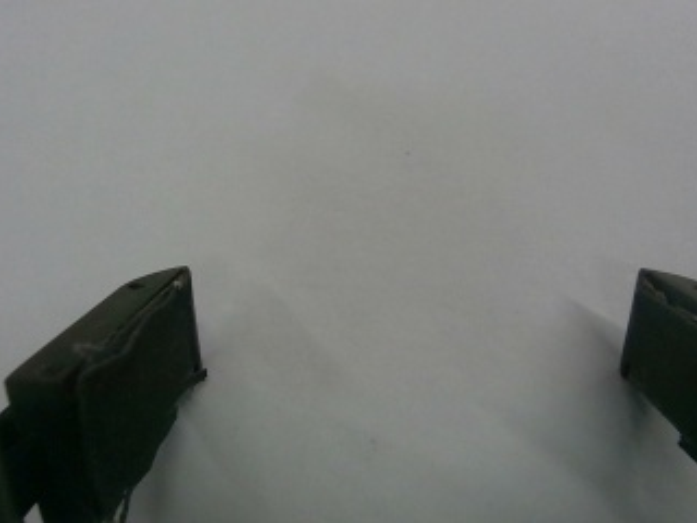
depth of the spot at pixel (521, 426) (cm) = 10
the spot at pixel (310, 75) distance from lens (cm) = 14
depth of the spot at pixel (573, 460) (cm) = 10
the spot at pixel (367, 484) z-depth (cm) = 9
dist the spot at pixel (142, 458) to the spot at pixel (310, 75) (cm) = 11
